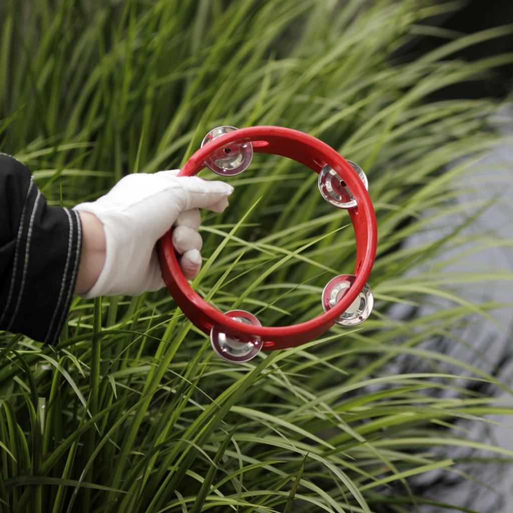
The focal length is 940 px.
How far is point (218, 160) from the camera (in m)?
0.86
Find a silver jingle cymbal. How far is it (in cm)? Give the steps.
Location: (235, 342)
Edges: (224, 359), (252, 314)
Span in pixels = sqrt((252 - 224)^2 + (359 - 314)^2) = 53 px
Physical span ≈ 4.6 cm
Depth = focal length * physical span / span in pixels = 940 * 4.6 / 53 = 81.6 cm
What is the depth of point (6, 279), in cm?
77.1
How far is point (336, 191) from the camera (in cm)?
88.3
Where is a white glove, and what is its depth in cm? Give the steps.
Location: (148, 224)
Edges: (83, 295), (200, 178)
Span in pixels = sqrt((200 - 83)^2 + (295 - 178)^2) = 165 px
Physical span ≈ 14.0 cm
Depth = focal length * physical span / span in pixels = 940 * 14.0 / 165 = 79.8 cm
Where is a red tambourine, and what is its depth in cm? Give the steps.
Location: (332, 188)
Edges: (254, 356), (297, 130)
Span in pixels = sqrt((297 - 254)^2 + (356 - 130)^2) = 230 px
Physical span ≈ 20.6 cm
Depth = focal length * physical span / span in pixels = 940 * 20.6 / 230 = 84.2 cm
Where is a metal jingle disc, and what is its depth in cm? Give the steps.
Location: (354, 307)
Edges: (327, 282), (366, 317)
Span in pixels = sqrt((366 - 327)^2 + (317 - 282)^2) = 52 px
Physical span ≈ 4.8 cm
Depth = focal length * physical span / span in pixels = 940 * 4.8 / 52 = 86.8 cm
